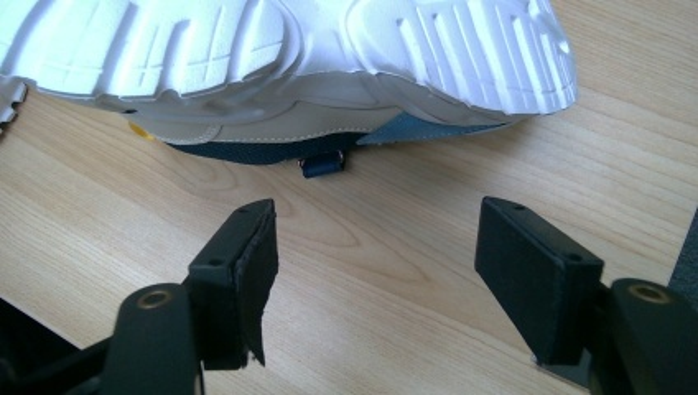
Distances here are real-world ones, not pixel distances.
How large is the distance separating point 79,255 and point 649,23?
1.129 feet

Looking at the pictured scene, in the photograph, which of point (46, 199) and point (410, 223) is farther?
point (46, 199)

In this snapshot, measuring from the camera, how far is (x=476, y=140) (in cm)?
19.3

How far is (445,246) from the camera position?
184mm

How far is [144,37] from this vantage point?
0.307 ft

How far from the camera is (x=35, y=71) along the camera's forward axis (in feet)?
0.29

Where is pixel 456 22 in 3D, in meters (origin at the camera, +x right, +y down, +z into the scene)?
(0.040, -0.064, 0.130)

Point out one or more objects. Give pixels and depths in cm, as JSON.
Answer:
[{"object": "white-soled shoe", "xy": [288, 66], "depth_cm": 11.0}]

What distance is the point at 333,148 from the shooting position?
166 millimetres

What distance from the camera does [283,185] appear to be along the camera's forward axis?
200mm

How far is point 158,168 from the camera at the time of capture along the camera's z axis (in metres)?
0.21

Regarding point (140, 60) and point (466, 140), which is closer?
point (140, 60)

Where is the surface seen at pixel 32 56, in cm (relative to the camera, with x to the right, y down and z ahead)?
(-7.8, -3.5, 8.8)

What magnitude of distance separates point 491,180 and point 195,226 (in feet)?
0.54

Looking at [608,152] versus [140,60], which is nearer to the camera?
[140,60]

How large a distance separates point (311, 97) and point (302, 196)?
0.08 metres

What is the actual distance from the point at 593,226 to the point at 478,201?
57 millimetres

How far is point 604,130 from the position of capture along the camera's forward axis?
0.612ft
